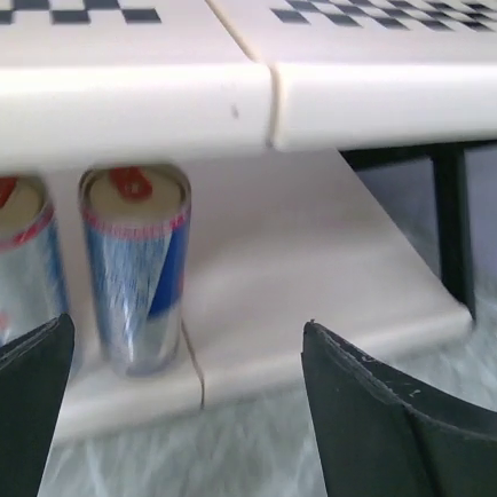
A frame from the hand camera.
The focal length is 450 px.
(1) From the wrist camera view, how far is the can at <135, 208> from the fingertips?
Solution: 6.9 cm
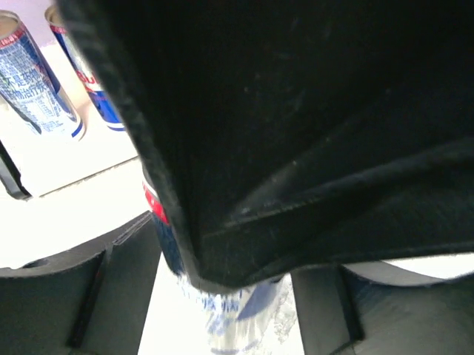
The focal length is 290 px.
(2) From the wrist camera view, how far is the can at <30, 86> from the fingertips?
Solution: 24.9 cm
